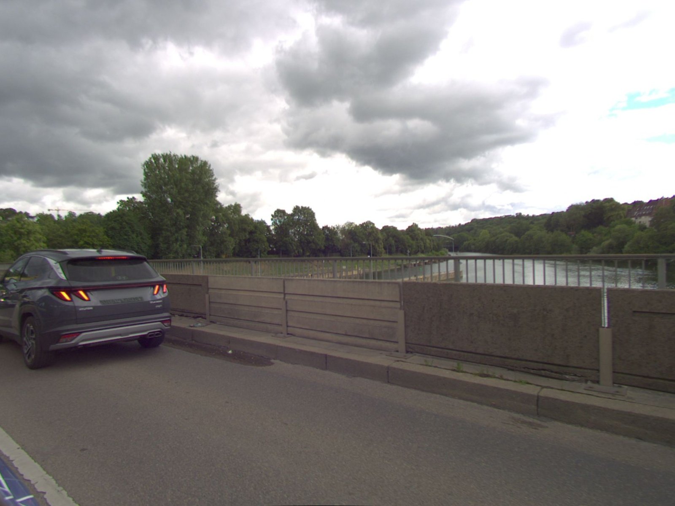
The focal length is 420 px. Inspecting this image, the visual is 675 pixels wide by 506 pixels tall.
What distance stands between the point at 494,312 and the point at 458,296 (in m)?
0.42

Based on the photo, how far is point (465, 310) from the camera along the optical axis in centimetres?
470

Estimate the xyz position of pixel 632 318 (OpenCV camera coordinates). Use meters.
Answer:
(2.57, 0.55, 3.76)

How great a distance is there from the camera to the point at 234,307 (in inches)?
288

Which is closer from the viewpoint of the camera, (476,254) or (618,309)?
(618,309)

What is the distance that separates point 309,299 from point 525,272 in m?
2.97

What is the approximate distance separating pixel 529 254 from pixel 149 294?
195 inches

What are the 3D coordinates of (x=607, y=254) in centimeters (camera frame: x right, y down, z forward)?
(324, 1, 516)

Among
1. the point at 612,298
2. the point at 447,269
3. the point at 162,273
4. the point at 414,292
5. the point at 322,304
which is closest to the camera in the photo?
the point at 612,298

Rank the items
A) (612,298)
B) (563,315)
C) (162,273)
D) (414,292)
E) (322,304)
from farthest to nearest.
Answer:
(322,304), (162,273), (414,292), (563,315), (612,298)

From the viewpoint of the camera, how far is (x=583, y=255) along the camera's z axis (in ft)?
17.4

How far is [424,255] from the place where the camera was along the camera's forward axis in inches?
262

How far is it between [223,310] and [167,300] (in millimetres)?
2159

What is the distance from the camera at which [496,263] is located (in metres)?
6.02

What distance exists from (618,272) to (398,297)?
8.40ft

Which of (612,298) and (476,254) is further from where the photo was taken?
(476,254)

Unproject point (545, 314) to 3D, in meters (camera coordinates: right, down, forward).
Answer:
(2.03, 0.59, 4.18)

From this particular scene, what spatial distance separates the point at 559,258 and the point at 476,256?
107 cm

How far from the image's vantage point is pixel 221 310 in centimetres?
755

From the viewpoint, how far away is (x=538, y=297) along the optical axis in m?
4.21

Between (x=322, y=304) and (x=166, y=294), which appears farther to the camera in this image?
(x=322, y=304)

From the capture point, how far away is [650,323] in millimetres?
3660

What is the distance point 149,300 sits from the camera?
528 cm
